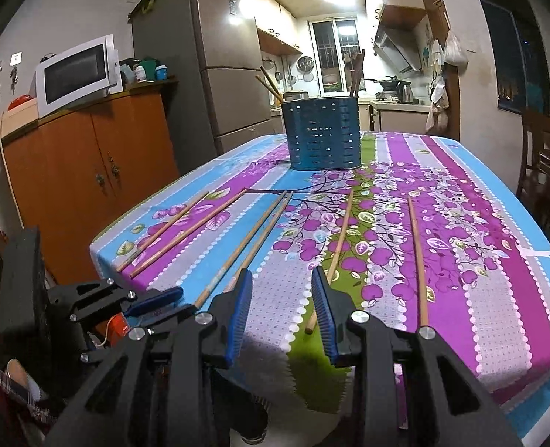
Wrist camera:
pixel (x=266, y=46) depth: 223cm
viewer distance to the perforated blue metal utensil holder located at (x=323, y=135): 40cm
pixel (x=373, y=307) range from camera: 16cm
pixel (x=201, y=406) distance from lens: 4cm
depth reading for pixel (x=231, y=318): 8cm
